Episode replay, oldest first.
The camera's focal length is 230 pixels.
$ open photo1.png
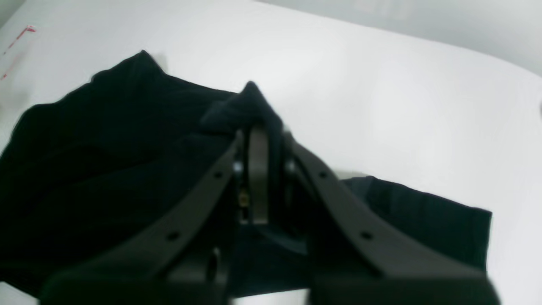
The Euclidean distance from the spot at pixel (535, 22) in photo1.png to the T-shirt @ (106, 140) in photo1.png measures 0.637 meters.
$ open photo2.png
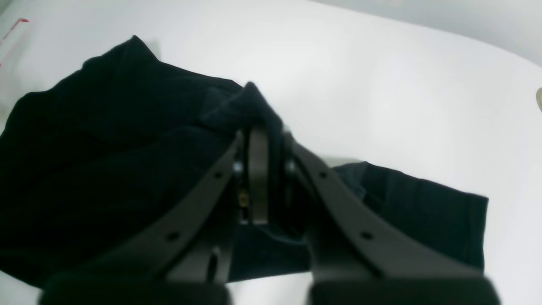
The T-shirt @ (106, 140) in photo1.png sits 0.293 meters from the camera.
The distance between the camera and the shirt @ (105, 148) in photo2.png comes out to 0.286 meters.
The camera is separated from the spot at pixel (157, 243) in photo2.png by 0.055 meters.
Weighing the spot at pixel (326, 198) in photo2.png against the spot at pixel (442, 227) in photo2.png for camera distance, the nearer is the spot at pixel (326, 198) in photo2.png.
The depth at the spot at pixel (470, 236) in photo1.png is 0.237 meters.
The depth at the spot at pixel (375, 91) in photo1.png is 0.363 meters.
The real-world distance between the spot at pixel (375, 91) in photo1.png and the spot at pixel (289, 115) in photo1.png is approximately 0.143 meters.
